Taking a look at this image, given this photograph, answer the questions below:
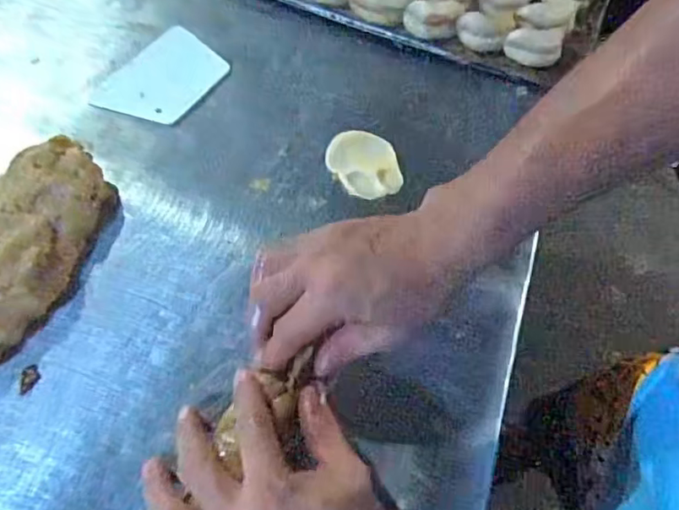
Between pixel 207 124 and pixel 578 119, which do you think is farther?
pixel 207 124

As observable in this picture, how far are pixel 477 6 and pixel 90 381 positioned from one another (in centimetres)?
47.0

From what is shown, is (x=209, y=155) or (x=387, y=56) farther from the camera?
(x=387, y=56)

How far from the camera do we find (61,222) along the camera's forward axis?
40.4 cm

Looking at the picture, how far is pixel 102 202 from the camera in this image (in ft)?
1.392

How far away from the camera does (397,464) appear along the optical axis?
353 mm

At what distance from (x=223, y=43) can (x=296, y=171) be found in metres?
0.167

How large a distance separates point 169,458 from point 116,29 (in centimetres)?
40.4

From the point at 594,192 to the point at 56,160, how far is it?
0.386 meters

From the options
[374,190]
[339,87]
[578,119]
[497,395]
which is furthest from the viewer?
[339,87]

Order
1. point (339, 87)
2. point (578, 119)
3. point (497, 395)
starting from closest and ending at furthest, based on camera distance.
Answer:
point (578, 119)
point (497, 395)
point (339, 87)

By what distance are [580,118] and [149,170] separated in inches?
12.86

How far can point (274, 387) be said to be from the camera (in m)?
0.364

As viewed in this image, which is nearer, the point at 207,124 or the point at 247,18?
the point at 207,124

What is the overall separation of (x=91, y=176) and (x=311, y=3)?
0.279 metres

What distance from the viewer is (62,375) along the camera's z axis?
38.4cm

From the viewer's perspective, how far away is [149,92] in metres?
0.487

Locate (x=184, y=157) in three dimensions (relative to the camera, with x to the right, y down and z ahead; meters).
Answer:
(-0.130, -0.082, 0.463)

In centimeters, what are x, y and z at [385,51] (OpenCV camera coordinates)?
(4.4, -19.5, 52.7)

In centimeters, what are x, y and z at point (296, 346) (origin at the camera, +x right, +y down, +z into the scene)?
(-2.8, 5.8, 34.9)

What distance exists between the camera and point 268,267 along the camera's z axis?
0.350 metres

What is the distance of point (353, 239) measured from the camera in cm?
34.1

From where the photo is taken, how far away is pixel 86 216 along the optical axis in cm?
41.5
